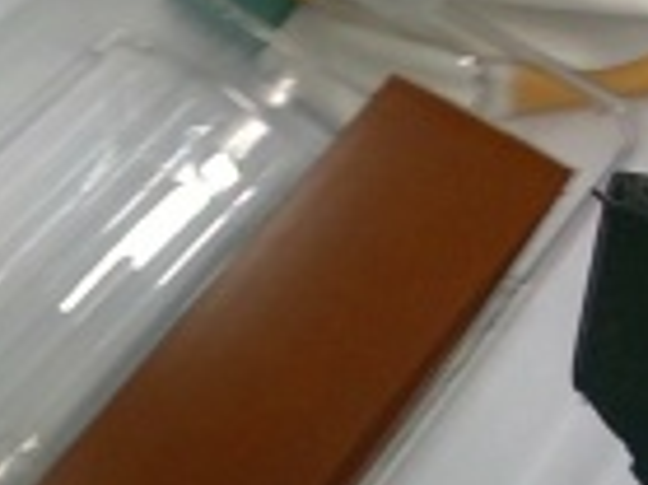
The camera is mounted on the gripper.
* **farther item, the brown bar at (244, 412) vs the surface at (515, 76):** the surface at (515, 76)
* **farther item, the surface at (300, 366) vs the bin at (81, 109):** the bin at (81, 109)
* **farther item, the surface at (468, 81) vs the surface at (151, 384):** the surface at (468, 81)
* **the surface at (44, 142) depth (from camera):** 30 cm
